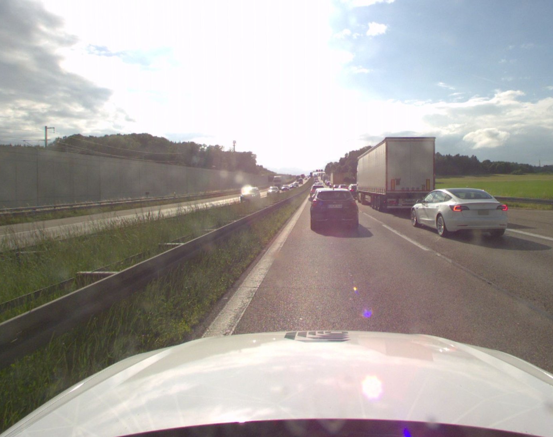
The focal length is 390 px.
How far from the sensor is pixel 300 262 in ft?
25.7

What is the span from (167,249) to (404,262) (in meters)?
4.44

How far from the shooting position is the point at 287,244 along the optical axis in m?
10.4

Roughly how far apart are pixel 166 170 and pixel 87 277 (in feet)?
211

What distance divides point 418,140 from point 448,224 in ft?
32.2

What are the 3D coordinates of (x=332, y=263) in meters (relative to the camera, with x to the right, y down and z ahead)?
(1.16, 0.87, 7.74)

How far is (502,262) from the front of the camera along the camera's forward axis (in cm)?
723

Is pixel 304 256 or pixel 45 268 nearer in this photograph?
pixel 45 268

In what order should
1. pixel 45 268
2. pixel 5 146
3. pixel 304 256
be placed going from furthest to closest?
pixel 5 146
pixel 304 256
pixel 45 268

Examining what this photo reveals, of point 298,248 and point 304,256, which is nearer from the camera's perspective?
point 304,256

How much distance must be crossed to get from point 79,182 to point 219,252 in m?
40.7

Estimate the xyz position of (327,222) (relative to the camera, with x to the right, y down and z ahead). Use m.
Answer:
(1.92, 0.13, 13.91)

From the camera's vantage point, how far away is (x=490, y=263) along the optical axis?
23.6ft

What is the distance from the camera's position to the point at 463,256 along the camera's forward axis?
8021 millimetres

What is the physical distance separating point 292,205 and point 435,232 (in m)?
14.3

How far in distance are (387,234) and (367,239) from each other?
4.22 feet

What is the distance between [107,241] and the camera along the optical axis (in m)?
6.22

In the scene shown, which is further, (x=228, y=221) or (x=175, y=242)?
(x=228, y=221)

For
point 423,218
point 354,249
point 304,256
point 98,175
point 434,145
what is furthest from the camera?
point 98,175

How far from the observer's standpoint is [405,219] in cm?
1686

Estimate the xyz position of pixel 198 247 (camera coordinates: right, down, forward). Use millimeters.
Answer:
(-1256, 464, 6723)

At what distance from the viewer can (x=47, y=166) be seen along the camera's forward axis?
37.7m

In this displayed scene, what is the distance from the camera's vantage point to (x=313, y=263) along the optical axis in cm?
771
